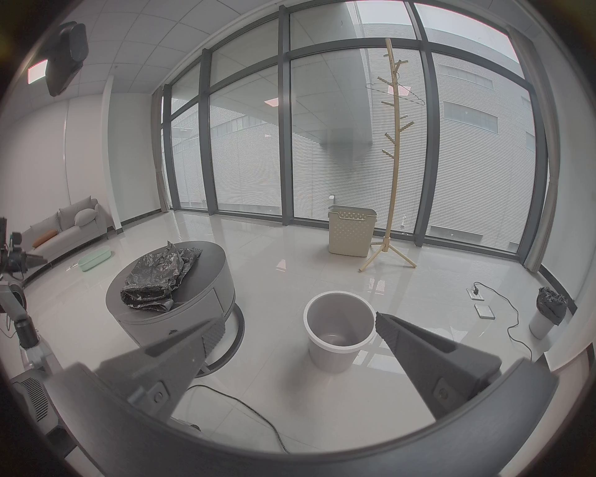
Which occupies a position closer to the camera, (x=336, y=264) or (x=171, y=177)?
(x=336, y=264)

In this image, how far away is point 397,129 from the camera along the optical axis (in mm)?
793

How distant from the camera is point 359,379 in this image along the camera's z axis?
17.30 inches

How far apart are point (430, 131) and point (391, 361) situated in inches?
66.82

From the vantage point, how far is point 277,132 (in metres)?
1.666

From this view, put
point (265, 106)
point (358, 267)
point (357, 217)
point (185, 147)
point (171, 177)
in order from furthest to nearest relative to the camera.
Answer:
point (171, 177), point (185, 147), point (265, 106), point (357, 217), point (358, 267)

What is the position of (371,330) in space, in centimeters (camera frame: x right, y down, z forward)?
(21.1, 26.6, 39.9)

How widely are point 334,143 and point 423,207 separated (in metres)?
1.078

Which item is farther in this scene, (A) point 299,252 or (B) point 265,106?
(B) point 265,106

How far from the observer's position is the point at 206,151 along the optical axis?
211.4 centimetres

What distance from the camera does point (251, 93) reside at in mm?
1586

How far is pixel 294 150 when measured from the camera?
1.689m

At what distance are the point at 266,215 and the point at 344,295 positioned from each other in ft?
5.734

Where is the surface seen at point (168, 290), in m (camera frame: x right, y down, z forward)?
(-0.336, 0.137, 0.334)

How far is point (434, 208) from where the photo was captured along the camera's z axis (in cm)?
126.8

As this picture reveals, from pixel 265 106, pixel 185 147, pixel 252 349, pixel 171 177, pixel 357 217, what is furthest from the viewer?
pixel 171 177

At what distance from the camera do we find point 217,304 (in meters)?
0.458

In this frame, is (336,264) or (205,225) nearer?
(336,264)

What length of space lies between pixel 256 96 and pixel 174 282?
2.258m

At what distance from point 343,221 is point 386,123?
42.67 inches

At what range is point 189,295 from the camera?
0.377 m

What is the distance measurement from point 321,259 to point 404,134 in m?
1.395

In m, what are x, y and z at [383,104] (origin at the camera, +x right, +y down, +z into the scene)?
(0.813, -1.265, 1.141)
